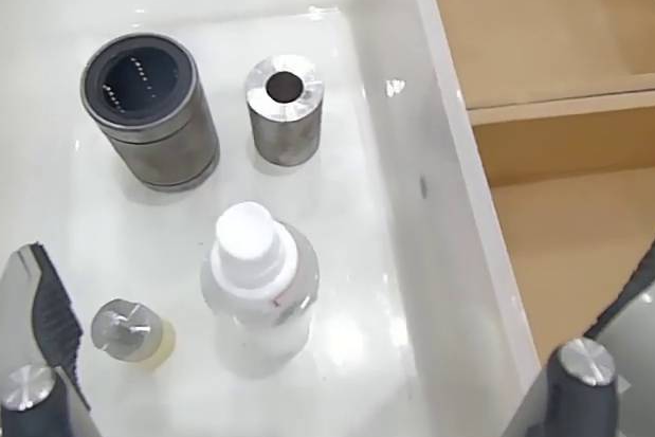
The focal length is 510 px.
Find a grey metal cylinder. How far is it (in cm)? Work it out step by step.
Pixel: (165, 149)
Endpoints: (124, 36), (172, 191)
Apparent size = √((172 - 124)² + (191 - 36)²) = 162 px
Real size ≈ 8.1 cm
Depth = focal length · real size / apparent size = 510 · 8.1 / 162 = 25.5 cm
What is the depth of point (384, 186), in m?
0.29
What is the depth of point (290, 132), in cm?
25.8
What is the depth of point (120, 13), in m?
0.31
